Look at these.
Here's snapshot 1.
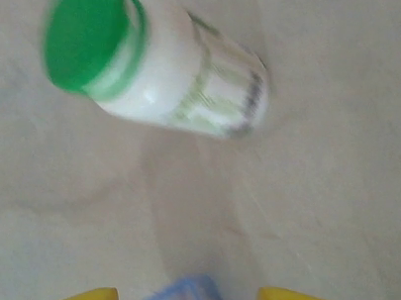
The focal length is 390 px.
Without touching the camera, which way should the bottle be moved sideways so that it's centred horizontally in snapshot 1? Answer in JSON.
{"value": "right"}

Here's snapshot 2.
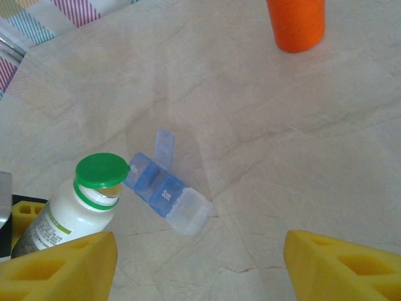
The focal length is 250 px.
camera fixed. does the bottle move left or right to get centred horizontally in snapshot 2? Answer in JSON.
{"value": "right"}

